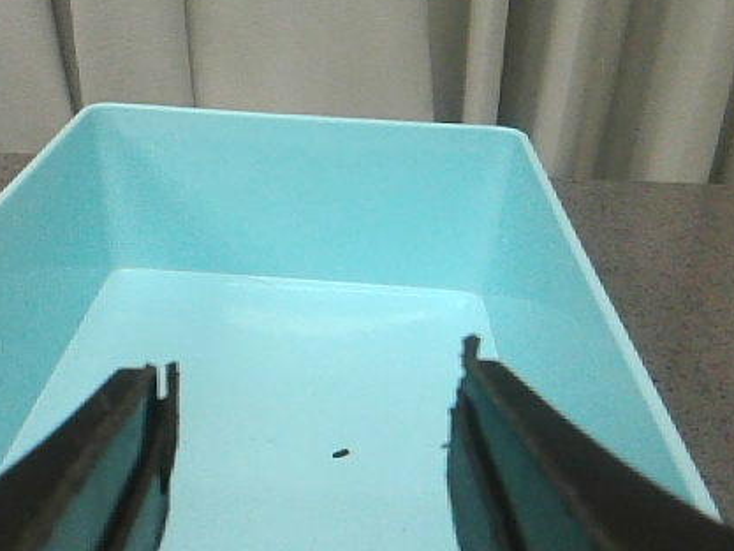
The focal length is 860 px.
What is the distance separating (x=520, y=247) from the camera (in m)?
0.421

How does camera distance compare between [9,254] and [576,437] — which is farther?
[9,254]

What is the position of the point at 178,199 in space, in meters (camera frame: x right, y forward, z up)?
(-0.105, 0.476, 0.042)

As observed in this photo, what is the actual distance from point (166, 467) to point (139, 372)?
14mm

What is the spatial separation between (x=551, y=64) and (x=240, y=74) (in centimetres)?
23.8

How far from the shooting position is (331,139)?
0.459 metres

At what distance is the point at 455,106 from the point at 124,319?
33.6 cm

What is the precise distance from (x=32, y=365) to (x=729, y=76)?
54.6 centimetres

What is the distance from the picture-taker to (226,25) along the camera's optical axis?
62.5 centimetres

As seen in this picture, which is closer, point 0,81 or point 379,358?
point 379,358

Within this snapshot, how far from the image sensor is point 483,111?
0.669m

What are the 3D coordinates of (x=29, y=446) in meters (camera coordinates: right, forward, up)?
(-0.143, 0.363, -0.072)

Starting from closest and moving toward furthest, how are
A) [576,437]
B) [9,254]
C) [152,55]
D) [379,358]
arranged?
1. [576,437]
2. [9,254]
3. [379,358]
4. [152,55]

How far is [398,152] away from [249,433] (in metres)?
0.172

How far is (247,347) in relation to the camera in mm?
440

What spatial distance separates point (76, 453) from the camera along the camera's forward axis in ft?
0.294

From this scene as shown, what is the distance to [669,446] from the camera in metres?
0.242

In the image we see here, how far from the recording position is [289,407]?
1.316ft

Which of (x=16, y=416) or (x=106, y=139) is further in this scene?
(x=106, y=139)

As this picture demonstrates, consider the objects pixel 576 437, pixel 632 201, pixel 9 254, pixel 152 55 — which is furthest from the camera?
pixel 632 201

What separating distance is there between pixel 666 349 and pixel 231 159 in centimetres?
25.3

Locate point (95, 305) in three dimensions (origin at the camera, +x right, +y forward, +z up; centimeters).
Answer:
(-14.7, 46.2, -1.6)

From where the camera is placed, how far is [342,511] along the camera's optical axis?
0.347 metres
